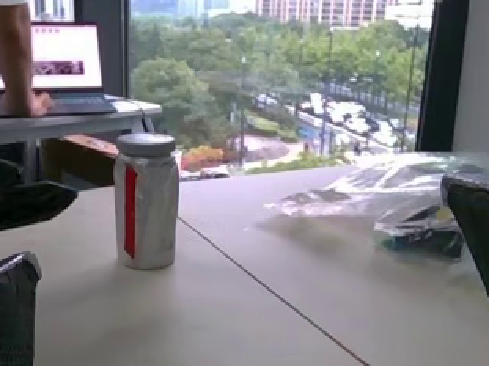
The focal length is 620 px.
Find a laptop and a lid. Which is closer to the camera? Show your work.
Laptop: at (65, 47), depth ≈ 159.4 cm
Lid: at (139, 145), depth ≈ 50.1 cm
Comparison: 50.1 < 159.4
Closer to the camera: lid
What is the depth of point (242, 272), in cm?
53.5
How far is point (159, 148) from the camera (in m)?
0.50
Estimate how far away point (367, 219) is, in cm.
60.6
